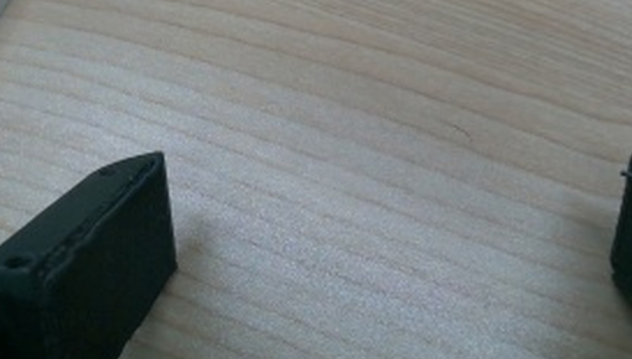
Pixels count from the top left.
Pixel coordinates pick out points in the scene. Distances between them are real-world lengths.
Query: Quick check: how far is the point at [297, 91] from the point at [144, 327]? Roughly is fine.
Result: 6 cm
Query: What's the range from the camera to the point at [466, 346]? Roughly is fine.
Result: 9 cm
Query: I'd like to know the distance between the point at [33, 142] and the point at [45, 77]. Roughly is fine.
Result: 2 cm
Query: Checking: how far is the point at [309, 72] from the point at [147, 160]? Roughly is fine.
Result: 5 cm
Query: Which is closer to the camera if you compare the point at [297, 91] and the point at [147, 160]?
Result: the point at [147, 160]
